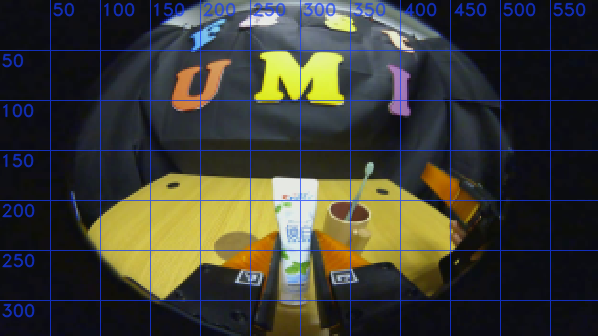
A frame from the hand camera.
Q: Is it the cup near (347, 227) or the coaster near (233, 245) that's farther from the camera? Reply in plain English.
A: I think the coaster.
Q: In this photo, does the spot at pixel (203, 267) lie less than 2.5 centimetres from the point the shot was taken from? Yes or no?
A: no
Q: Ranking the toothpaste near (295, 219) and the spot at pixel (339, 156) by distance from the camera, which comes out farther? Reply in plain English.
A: Farther: the spot at pixel (339, 156)
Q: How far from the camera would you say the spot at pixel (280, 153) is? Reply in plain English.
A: Depth: 58.2 centimetres.
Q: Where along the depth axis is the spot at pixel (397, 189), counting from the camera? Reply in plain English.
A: Around 58.4 centimetres.
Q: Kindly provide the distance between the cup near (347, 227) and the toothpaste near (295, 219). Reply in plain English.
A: approx 11.6 centimetres
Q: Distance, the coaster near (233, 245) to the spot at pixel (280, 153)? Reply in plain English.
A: Best guess: 41.8 centimetres.
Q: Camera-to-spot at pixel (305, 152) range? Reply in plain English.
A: 58.8 centimetres from the camera.
